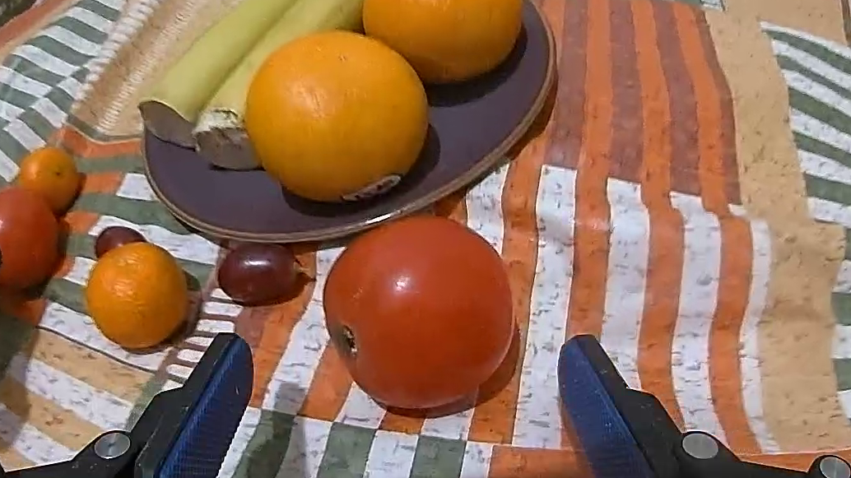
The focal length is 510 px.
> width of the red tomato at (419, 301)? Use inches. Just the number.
1.8
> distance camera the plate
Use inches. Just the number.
7.4
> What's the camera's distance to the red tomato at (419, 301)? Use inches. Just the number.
4.4
